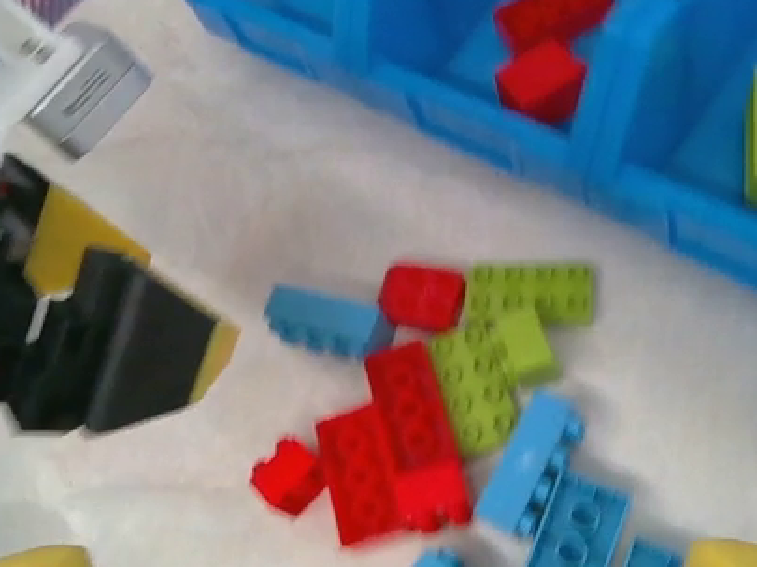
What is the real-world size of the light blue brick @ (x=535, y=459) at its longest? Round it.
6 cm end to end.

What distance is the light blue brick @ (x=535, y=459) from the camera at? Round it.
32 cm.

